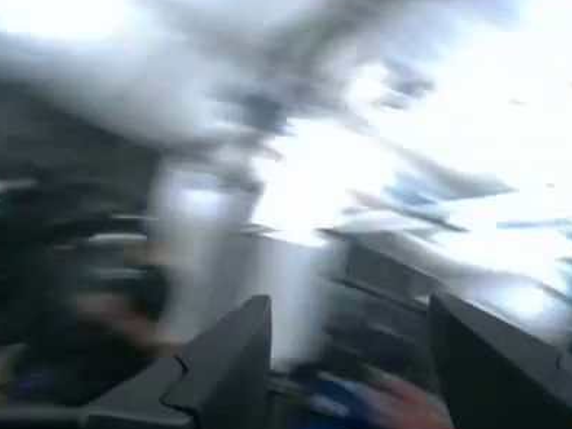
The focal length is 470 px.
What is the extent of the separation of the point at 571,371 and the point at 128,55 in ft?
7.663

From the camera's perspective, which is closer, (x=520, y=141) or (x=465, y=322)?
(x=465, y=322)

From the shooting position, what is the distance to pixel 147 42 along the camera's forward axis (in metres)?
2.161

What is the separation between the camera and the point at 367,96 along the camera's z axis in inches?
83.88

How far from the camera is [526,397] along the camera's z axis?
6.5 centimetres

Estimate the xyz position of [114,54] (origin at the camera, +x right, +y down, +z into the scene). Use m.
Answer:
(-0.757, -0.707, 2.148)

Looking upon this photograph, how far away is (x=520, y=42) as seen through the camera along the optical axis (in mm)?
2012

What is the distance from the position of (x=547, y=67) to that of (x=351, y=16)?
0.893m

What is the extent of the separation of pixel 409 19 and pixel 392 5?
4.23 inches

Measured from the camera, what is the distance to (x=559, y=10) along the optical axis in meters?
1.957

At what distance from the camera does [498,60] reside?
203.3 cm

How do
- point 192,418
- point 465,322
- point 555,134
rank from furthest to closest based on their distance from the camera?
point 555,134 → point 465,322 → point 192,418

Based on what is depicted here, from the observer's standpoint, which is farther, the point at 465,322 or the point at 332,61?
the point at 332,61

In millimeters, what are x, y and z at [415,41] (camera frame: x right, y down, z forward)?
(578, -769, 2086)

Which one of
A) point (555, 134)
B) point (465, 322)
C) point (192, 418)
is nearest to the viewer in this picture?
point (192, 418)

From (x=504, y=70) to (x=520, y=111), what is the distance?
0.192 m

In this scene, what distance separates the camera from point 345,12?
84.47 inches

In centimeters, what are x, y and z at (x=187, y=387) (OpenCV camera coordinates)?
(-1.3, 2.3, 6.3)

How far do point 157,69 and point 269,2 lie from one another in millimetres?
584

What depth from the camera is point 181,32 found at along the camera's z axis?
7.108 feet

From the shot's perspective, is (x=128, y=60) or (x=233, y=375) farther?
(x=128, y=60)

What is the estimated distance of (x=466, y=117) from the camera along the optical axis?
2076mm

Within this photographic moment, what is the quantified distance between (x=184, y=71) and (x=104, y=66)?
346 mm
